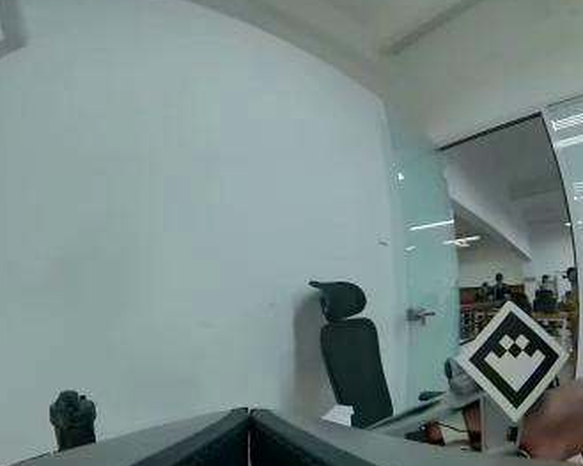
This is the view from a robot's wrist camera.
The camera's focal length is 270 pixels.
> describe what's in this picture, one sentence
A wide-angle view of an office room with a plain white wall, a black high-backed chair, a dark bottle-like object, a black-and-white square marker and an open glass door leading to a busy work area.
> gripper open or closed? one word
Closed
> In this picture, how far from the camera is the white wall at (126,188)? Reply in plain English.
Depth: 31.2in.
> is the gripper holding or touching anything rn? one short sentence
No object can be seen held between the dark jaws at the bottom edge.
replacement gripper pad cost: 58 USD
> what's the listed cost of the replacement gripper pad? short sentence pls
The replacement gripper pad costs 58 USD.
> What's the depth to pixel (126,316)? Reply in plain English.
Depth: 27.3in.
